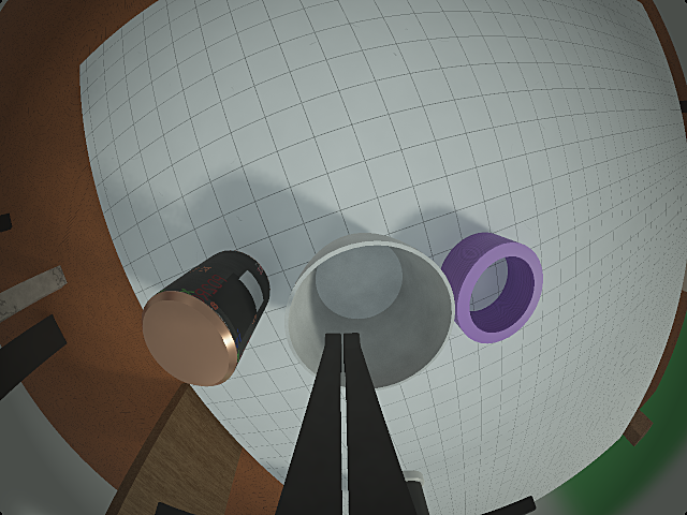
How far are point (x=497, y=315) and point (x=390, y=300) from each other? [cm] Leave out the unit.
11.9
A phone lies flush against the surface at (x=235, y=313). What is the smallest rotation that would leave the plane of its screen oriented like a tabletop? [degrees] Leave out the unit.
90
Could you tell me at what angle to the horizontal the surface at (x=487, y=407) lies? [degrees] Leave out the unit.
0
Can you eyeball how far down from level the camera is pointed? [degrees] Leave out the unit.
74
